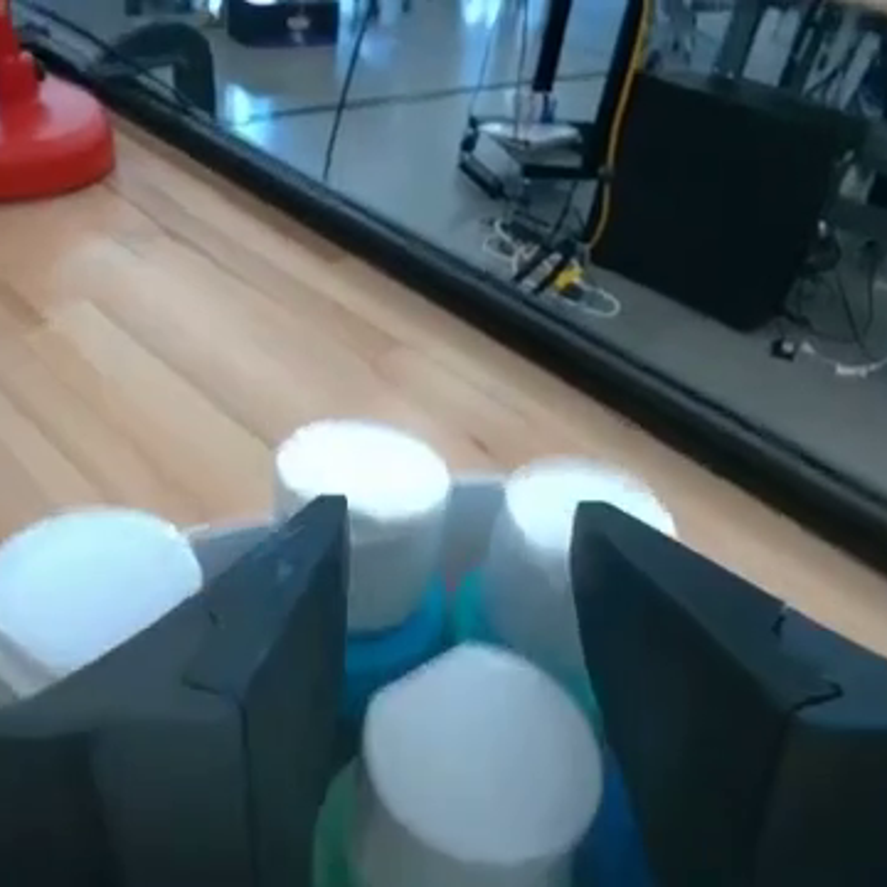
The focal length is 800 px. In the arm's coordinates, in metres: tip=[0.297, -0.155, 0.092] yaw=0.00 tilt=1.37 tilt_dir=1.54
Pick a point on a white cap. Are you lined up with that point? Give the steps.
White cap: at (466, 737)
Where the gripper would land, going straight down: (462, 649)
Offset right in the picture ≈ -0.004 m
Offset up in the picture ≈ -0.027 m
Picture right, in the arm's axes = (cos(yaw), sin(yaw)) = (cos(0.00), sin(0.00)) = (1.000, 0.000)
Picture up, in the arm's axes = (-sin(yaw), cos(yaw)) = (0.000, 1.000)
Move = offset right × picture right + offset up × picture up = -0.004 × (1.000, 0.000) + (-0.027) × (0.000, 1.000) = (-0.004, -0.027) m
Target = tip + move = (0.297, -0.155) + (-0.004, -0.027) = (0.293, -0.182) m
Distance to move = √((-0.004)² + (-0.027)²) = 0.027 m
Lined up (within 0.02 m)? 0.027 ≥ 0.02, so no
